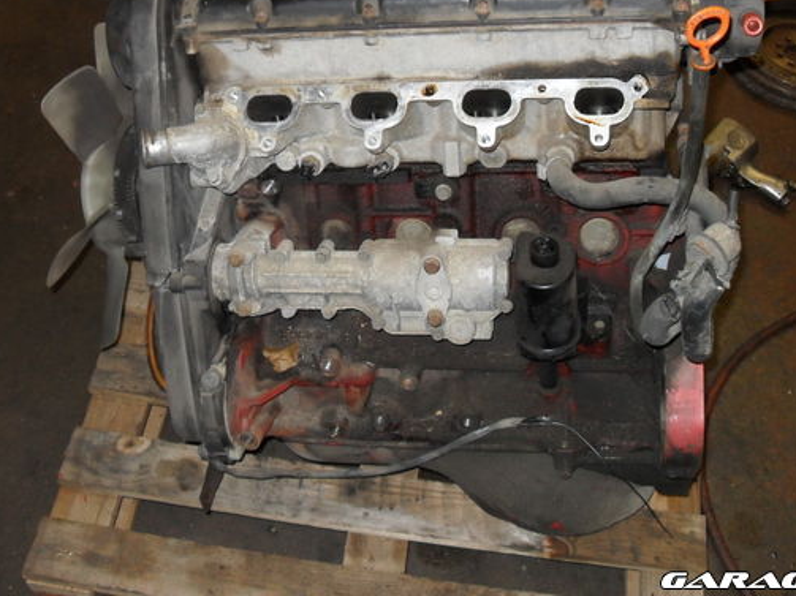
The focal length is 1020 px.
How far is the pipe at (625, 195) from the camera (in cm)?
98.5
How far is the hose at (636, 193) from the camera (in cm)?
98.5
